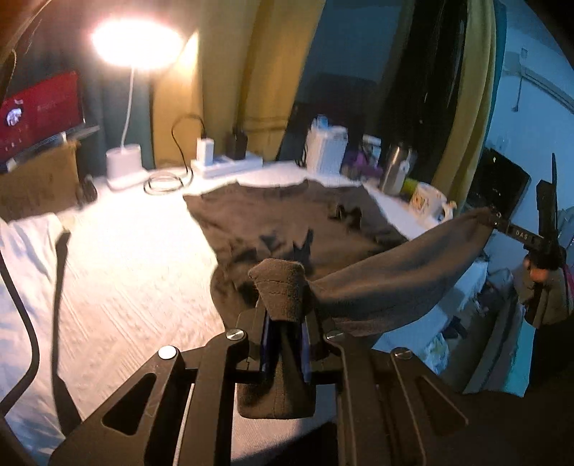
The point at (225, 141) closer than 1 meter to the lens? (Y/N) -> Y
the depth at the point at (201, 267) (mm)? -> 279
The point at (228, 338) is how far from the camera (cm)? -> 7.6
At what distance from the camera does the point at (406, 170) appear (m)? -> 0.522
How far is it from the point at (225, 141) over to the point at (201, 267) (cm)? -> 38.2
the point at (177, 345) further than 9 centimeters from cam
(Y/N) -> Y
